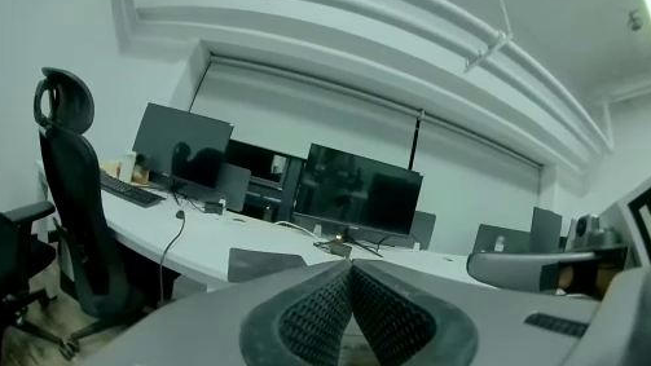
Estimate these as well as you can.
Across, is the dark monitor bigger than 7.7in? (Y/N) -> Y
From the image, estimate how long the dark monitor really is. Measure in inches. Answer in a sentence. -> I'd say 23.9in.
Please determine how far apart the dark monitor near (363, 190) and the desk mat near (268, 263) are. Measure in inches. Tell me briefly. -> 20.9in or so.
